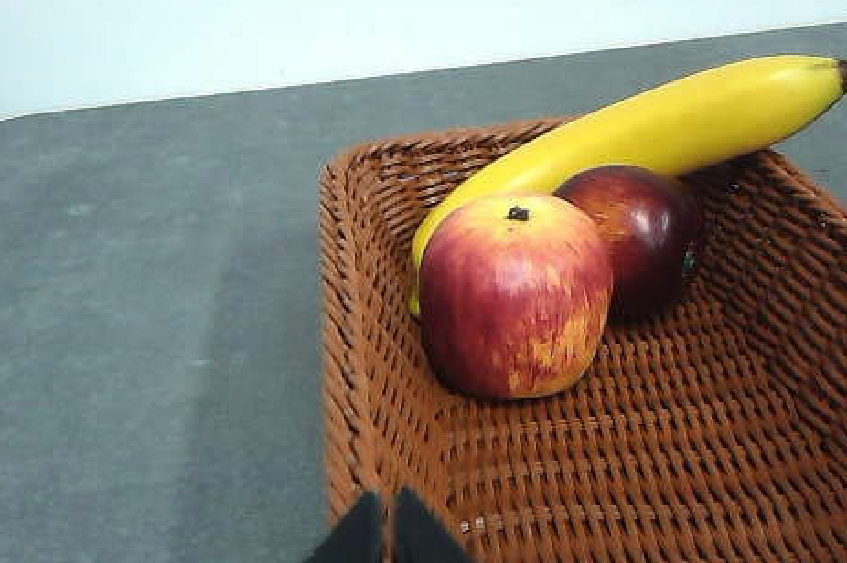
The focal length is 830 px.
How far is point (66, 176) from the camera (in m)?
0.566
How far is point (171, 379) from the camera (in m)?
0.359
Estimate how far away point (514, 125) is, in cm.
40.9
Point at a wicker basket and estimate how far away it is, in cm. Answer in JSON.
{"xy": [734, 501], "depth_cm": 26.4}
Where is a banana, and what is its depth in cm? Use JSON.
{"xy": [727, 112], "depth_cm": 33.6}
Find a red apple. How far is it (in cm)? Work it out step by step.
Location: (514, 269)
Edges: (514, 194), (514, 397)
Size in pixels = 397 - 194 = 203 px
True size ≈ 7.3 cm
Depth = focal length * true size / size in pixels = 830 * 7.3 / 203 = 29.8 cm
